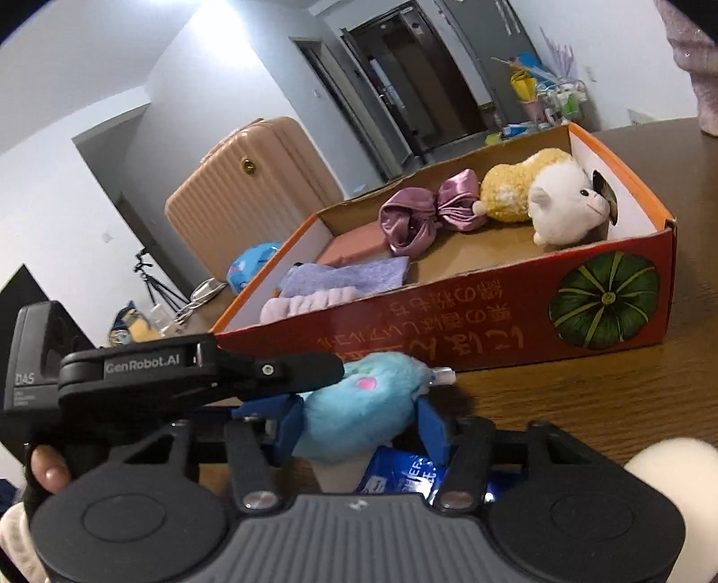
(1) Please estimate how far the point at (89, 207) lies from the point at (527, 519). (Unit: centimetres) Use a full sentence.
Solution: The estimated distance from the point at (527, 519) to the point at (89, 207) is 313.2 centimetres.
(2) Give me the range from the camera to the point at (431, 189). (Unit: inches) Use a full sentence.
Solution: Looking through the camera, the point at (431, 189) is about 12.7 inches away.
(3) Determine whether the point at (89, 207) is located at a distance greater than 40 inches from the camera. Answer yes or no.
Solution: Yes
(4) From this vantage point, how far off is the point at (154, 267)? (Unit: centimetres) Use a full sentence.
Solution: The distance between the lens and the point at (154, 267) is 230.2 centimetres.
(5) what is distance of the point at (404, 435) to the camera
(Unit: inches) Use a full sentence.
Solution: The point at (404, 435) is at a depth of 6.8 inches.
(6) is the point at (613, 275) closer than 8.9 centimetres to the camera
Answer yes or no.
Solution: No
